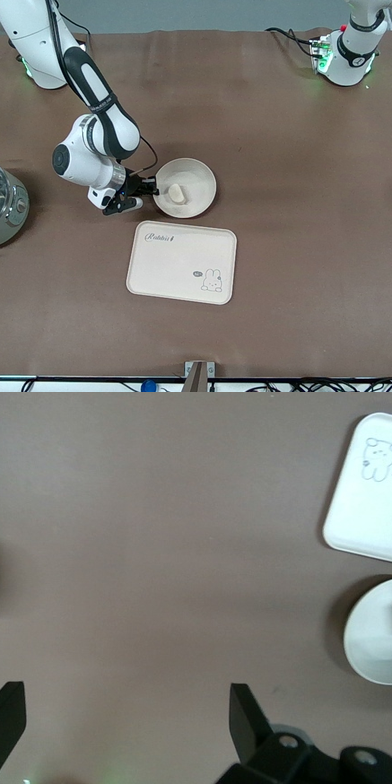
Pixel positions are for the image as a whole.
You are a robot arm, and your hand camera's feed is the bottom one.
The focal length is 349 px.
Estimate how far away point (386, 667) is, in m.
0.63
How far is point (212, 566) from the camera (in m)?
0.60
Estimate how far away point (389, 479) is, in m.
0.57
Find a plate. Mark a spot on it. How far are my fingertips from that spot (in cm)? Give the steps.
Where the fingertips would meet: at (127, 704), depth: about 16.4 cm
Plate: at (374, 646), depth: about 62.8 cm
Ahead = object depth - fingertip depth = 62.8 - 16.4 = 46.4 cm
Right of the fingertips: about 42.1 cm
Down from the fingertips: about 7.2 cm
Total distance = sqrt(ahead^2 + right^2 + down^2) = sqrt(46.4^2 + 42.1^2 + 7.2^2) = 63.1 cm
